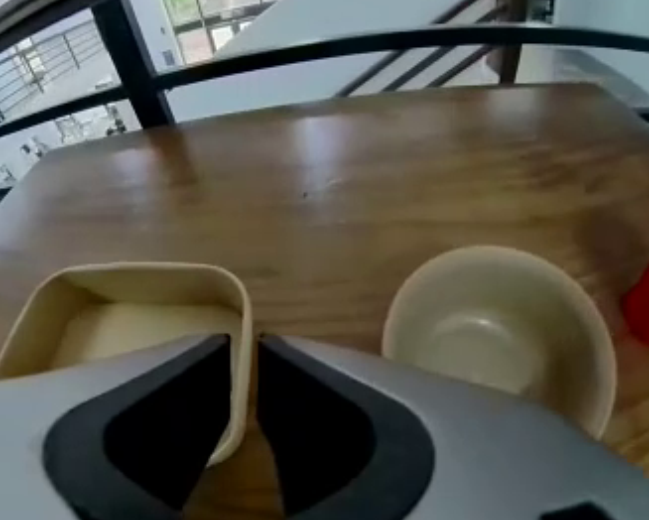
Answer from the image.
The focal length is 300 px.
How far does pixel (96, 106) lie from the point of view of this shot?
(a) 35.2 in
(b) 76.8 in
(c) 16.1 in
c
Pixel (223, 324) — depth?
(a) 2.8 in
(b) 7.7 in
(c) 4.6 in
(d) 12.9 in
b
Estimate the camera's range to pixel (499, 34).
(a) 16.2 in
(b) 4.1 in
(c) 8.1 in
a
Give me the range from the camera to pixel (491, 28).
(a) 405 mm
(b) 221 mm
a
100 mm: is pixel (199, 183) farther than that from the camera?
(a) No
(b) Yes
b
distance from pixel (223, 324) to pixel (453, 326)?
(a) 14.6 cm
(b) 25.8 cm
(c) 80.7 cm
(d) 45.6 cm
a
